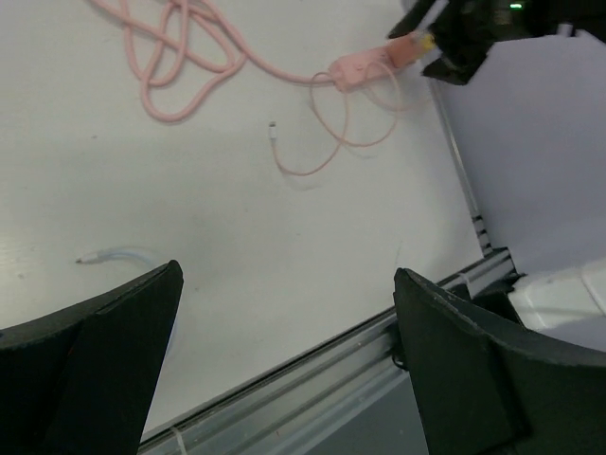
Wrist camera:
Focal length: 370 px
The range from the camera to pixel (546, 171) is 66.2 cm.
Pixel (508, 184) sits 71.8 cm from the camera.
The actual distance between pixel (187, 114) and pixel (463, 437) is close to 40.7 cm.
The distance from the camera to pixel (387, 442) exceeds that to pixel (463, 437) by 39.9 cm.
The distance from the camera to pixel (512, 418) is 6.5 cm.
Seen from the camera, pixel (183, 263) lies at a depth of 38.3 cm.
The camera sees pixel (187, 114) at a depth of 41.2 cm.
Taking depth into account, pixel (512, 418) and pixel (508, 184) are 76.0 cm apart.
